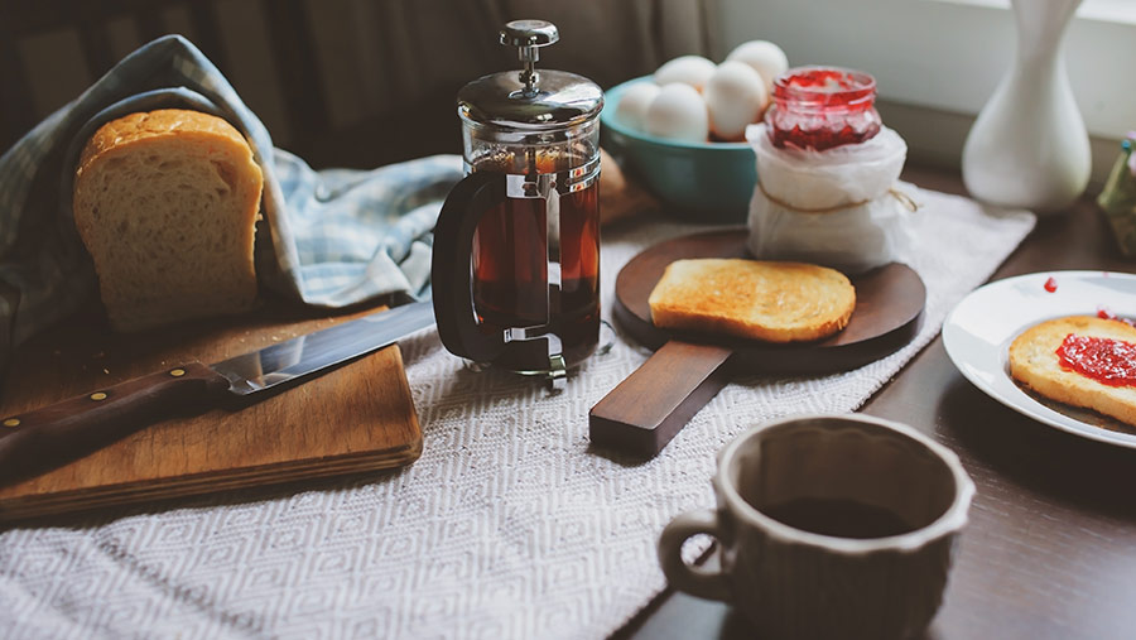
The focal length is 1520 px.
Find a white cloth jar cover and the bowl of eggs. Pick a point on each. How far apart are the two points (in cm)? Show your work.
White cloth jar cover: at (832, 203), depth ≈ 99.3 cm
Bowl of eggs: at (693, 129), depth ≈ 108.7 cm
Gap in the image plane ≈ 10.2 cm
Depth gap = 108.7 − 99.3 = 9.4 cm
Straight-line distance = √(gap in the image plane² + depth gap²) = √(10.2² + 9.4²) = 13.9 cm
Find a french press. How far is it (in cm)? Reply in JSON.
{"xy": [523, 217], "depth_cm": 88.8}
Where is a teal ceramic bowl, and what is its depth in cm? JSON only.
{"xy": [683, 167], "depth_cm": 109.1}
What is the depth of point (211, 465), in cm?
83.3
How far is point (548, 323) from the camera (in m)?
0.910
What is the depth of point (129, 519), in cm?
82.0
